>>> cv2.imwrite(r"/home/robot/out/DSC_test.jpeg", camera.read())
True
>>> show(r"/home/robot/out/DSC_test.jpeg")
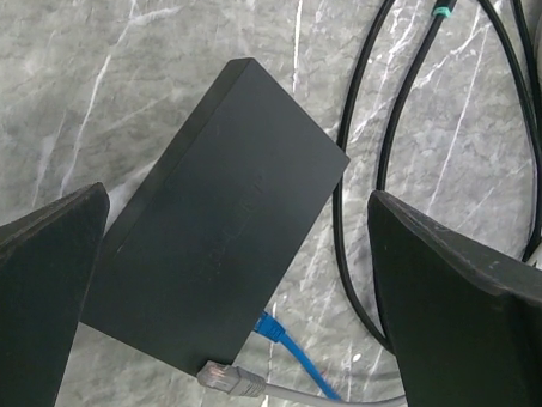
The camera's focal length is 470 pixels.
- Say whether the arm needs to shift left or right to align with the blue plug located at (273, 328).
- Looks like right.
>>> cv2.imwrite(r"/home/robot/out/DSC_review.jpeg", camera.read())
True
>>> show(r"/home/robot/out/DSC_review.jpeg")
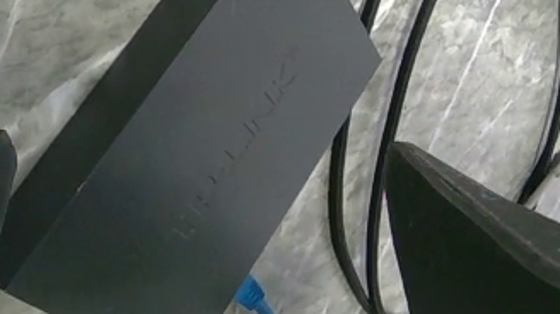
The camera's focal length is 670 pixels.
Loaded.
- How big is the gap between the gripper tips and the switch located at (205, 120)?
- 0.082 m from the fingertips.
